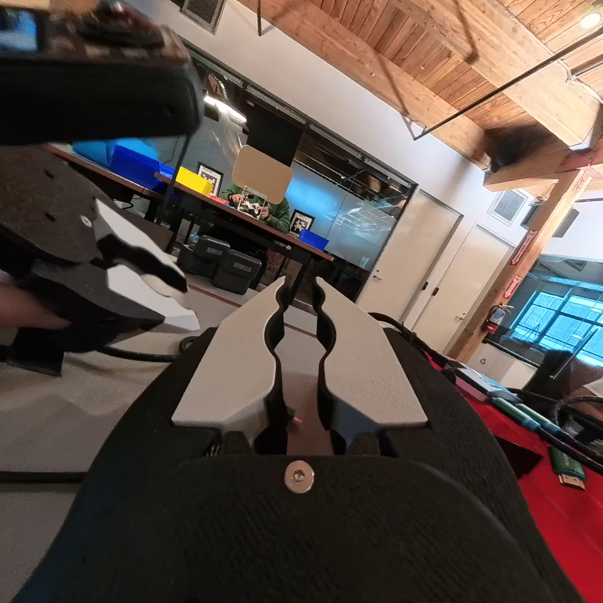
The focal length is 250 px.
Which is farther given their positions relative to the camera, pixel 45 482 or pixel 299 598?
pixel 45 482

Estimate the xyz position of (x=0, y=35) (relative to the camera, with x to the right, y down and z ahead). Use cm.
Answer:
(-8.3, -7.3, 6.9)

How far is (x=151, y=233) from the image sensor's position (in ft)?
1.760

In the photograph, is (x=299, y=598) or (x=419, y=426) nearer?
(x=299, y=598)

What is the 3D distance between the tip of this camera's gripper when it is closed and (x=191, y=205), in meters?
1.695

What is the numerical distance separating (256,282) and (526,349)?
4854 millimetres

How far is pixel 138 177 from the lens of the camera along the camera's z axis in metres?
1.584

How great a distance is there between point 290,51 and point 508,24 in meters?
2.293

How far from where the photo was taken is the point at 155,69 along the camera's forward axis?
8.0 cm

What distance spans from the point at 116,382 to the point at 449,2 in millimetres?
3580

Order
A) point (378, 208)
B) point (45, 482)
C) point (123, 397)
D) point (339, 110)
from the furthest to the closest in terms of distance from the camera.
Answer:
1. point (378, 208)
2. point (339, 110)
3. point (123, 397)
4. point (45, 482)

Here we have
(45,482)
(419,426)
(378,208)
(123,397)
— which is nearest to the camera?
(419,426)

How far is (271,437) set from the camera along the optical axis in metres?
0.215

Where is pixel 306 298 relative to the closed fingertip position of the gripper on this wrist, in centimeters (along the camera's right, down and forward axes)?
(8.8, -4.3, 414.4)

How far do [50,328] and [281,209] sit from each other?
232.6 centimetres

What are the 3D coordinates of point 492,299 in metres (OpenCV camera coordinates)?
(2.369, -0.029, 3.131)

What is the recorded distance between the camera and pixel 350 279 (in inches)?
168.57

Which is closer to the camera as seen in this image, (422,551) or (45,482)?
(422,551)

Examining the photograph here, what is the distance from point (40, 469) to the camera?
5.16 inches

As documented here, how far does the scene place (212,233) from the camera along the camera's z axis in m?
1.924

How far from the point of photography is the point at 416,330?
15.216 ft

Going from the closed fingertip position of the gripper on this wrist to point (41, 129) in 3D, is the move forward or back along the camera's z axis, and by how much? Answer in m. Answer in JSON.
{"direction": "back", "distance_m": 0.072}

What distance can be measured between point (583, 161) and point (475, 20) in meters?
1.878

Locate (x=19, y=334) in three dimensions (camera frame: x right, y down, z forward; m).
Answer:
(-0.173, 0.020, 0.156)

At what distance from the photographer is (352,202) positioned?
3.898 meters

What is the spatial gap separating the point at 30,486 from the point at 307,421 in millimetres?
200

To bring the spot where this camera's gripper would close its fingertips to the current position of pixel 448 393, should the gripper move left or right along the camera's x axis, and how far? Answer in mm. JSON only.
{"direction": "right", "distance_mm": 42}
